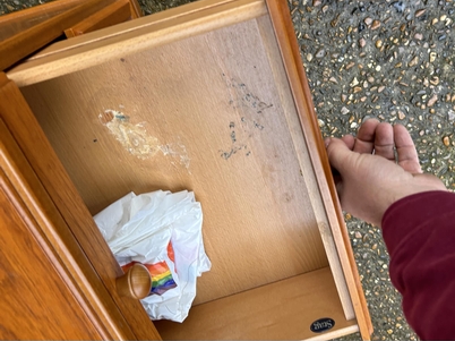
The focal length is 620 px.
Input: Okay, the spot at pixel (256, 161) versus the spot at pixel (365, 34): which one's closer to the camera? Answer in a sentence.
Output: Comparing how far the spot at pixel (256, 161) and the spot at pixel (365, 34) are from the camera, the nearer is the spot at pixel (256, 161).
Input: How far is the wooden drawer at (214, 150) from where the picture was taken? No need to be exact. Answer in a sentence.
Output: The distance between the lens and the wooden drawer at (214, 150) is 768 mm.
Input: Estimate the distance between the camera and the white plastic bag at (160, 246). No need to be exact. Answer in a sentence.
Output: The distance from the camera to the white plastic bag at (160, 246) is 741 mm.
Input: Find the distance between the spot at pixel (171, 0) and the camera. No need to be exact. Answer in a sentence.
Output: Relative to the camera, the spot at pixel (171, 0) sits at a depth of 913 mm.
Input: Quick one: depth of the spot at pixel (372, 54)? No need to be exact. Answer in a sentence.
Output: The distance from the camera to the spot at pixel (372, 54) is 964 mm.
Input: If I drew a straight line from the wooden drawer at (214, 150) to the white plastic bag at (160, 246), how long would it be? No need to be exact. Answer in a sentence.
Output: The direct distance between the wooden drawer at (214, 150) and the white plastic bag at (160, 246) works out to 132 mm.
